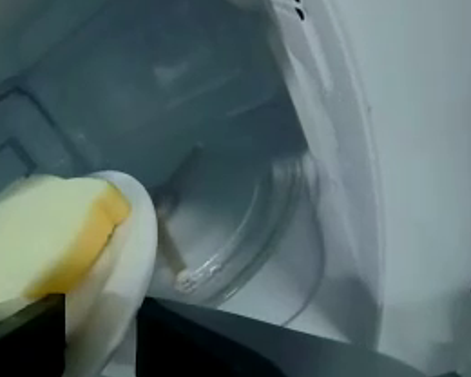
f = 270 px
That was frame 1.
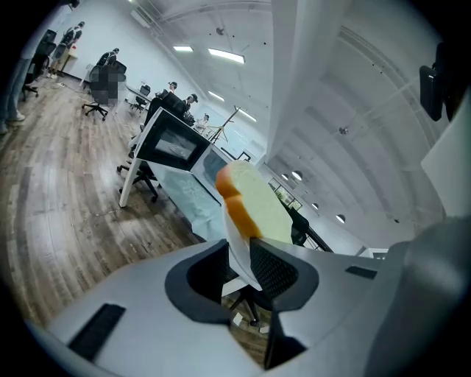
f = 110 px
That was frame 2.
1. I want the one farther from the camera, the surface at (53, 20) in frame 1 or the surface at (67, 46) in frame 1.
surface at (67, 46) in frame 1
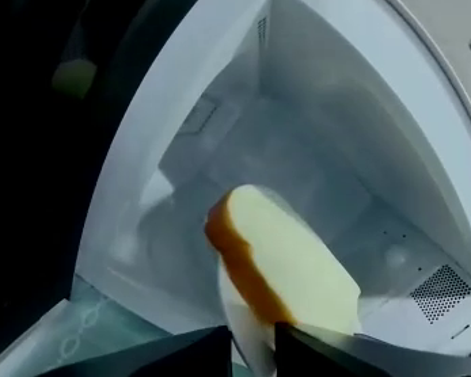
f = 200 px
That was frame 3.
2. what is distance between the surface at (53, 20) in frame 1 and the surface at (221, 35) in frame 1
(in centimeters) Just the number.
17.1
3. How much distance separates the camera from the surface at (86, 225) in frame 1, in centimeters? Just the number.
9.7
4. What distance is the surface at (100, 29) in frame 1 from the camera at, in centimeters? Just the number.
24.0
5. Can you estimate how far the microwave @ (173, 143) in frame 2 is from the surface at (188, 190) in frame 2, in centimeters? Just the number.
24.3
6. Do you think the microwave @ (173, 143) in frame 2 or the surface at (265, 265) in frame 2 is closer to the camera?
surface at (265, 265) in frame 2
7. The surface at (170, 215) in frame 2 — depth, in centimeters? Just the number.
116.7
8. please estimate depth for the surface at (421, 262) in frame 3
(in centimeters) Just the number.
18.3
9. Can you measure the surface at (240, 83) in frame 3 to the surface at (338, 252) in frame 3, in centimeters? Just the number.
30.8
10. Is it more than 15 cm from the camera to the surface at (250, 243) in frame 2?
No
